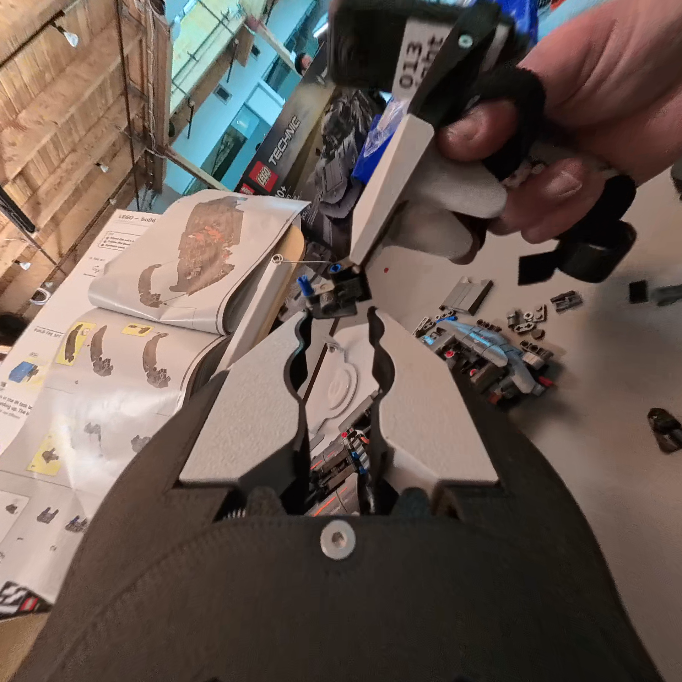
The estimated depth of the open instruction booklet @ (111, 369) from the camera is 29.4 centimetres.
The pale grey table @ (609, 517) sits 15.9 centimetres from the camera.
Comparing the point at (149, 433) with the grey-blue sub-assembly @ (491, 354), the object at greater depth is the point at (149, 433).
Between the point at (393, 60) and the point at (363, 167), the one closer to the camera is the point at (393, 60).
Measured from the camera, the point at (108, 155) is 486.0 centimetres away.
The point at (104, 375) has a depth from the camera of 29.4 centimetres.
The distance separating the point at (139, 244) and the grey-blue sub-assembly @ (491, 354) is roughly 43.1 centimetres.
